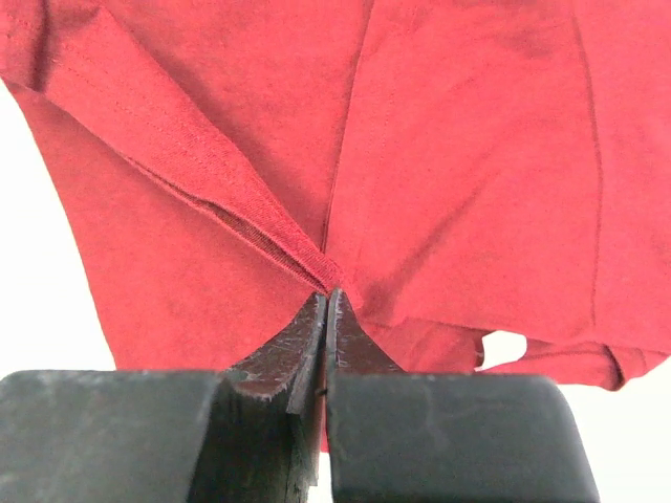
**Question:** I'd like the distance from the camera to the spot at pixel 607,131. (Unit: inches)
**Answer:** 9 inches.

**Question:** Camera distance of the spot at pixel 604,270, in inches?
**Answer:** 10 inches.

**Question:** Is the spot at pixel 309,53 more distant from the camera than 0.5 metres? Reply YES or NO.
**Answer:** NO.

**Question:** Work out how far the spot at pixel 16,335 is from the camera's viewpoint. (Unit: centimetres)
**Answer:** 21 centimetres.

